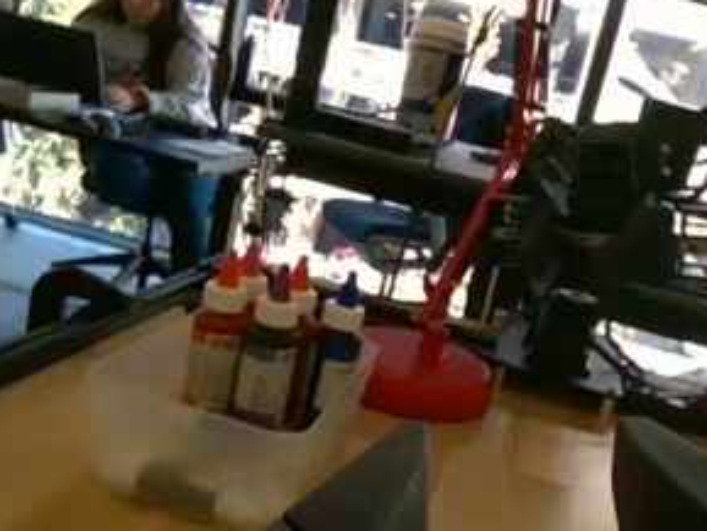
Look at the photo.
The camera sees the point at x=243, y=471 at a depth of 42 cm.
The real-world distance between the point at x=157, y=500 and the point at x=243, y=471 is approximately 6 cm.
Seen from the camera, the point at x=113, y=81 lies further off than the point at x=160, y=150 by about 75 cm.
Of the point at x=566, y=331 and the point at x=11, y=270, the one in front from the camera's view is the point at x=566, y=331.
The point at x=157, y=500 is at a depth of 44 cm.
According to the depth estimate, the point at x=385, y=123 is 131 cm from the camera.
